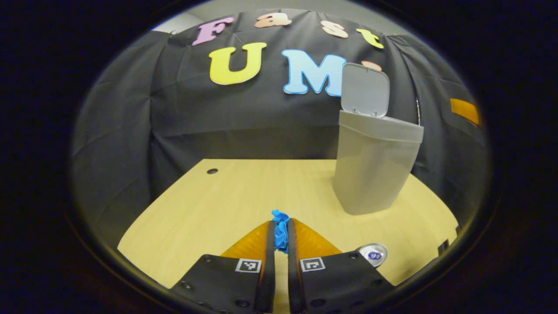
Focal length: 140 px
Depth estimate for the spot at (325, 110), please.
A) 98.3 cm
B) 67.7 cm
B
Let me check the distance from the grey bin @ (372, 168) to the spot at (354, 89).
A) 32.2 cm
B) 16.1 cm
A
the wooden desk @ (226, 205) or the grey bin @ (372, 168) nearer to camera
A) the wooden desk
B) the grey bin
B
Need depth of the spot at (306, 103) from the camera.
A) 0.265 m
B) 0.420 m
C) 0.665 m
C
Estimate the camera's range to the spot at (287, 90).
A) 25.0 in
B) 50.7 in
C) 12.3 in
A
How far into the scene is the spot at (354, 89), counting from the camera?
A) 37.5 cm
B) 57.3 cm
A
